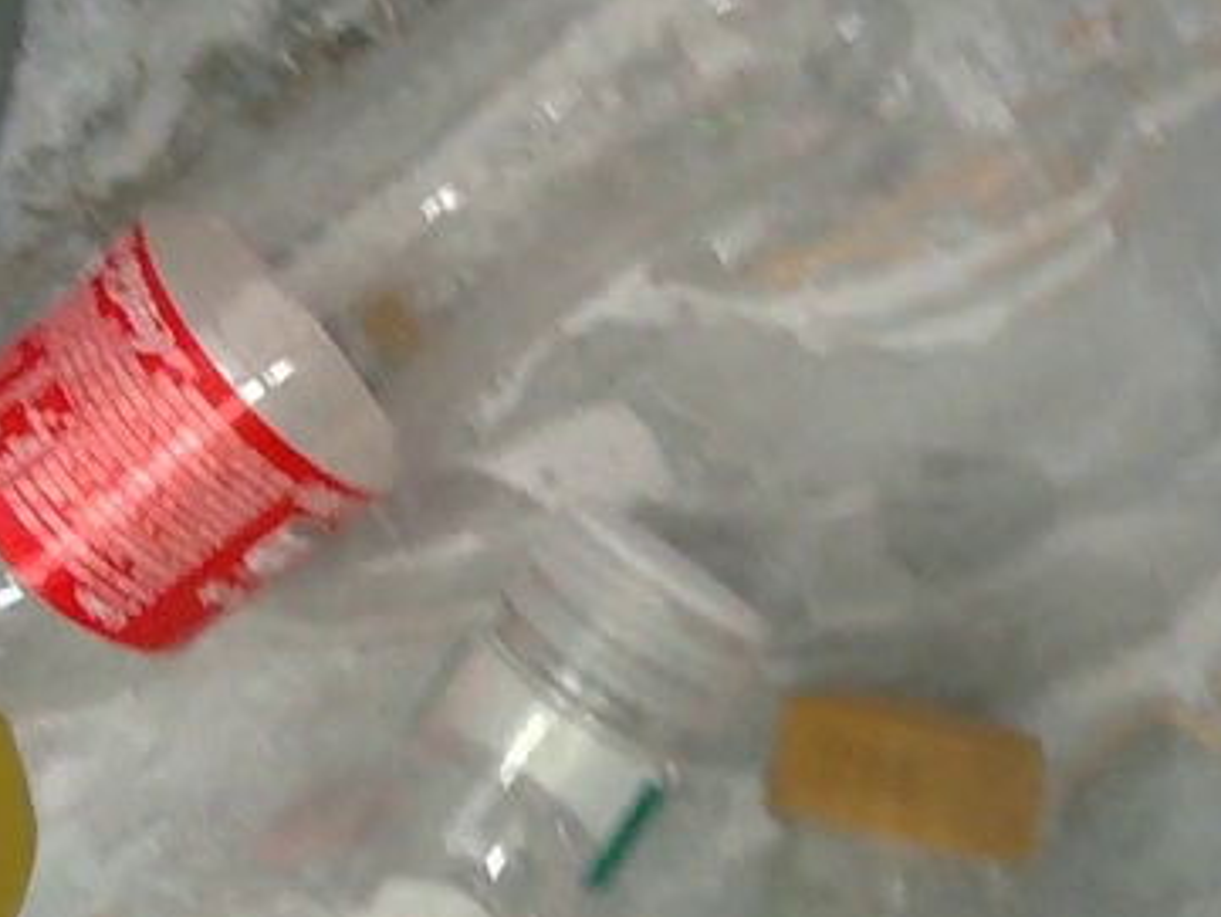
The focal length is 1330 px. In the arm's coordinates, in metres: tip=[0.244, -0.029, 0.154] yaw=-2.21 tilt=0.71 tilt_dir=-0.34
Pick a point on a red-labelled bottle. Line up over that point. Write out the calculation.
Red-labelled bottle: pixel (164, 434)
Where the gripper would land: (858, 647)
Gap right in the image ≈ -0.094 m
Gap up in the image ≈ 0.035 m
Image right, in the arm's axes = (cos(yaw), sin(yaw)) = (cos(-2.21), sin(-2.21)) = (-0.597, -0.803)
Image up, in the arm's axes = (-sin(yaw), cos(yaw)) = (0.803, -0.597)
Move = gap right × image right + gap up × image up = -0.094 × (-0.597, -0.803) + 0.035 × (0.803, -0.597) = (0.084, 0.055) m
Goal = tip + move = (0.244, -0.029) + (0.084, 0.055) = (0.328, 0.026) m
Distance to move = √(0.084² + 0.055²) = 0.100 m
Already lined up (within 0.02 m)? 0.100 ≥ 0.02, so no
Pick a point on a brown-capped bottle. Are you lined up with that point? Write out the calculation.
Brown-capped bottle: pixel (908, 779)
Where the gripper would land: (858, 647)
Gap right in the image ≈ 0.010 m
Gap up in the image ≈ -0.016 m
Image right, in the arm's axes = (cos(yaw), sin(yaw)) = (cos(-2.21), sin(-2.21)) = (-0.597, -0.803)
Image up, in the arm's axes = (-sin(yaw), cos(yaw)) = (0.803, -0.597)
Move = gap right × image right + gap up × image up = 0.010 × (-0.597, -0.803) + (-0.016) × (0.803, -0.597) = (-0.019, 0.002) m
Goal = tip + move = (0.244, -0.029) + (-0.019, 0.002) = (0.225, -0.027) m
Distance to move = √((-0.019)² + 0.002²) = 0.019 m
Lined up (within 0.02 m)? 0.019 < 0.02, so yes
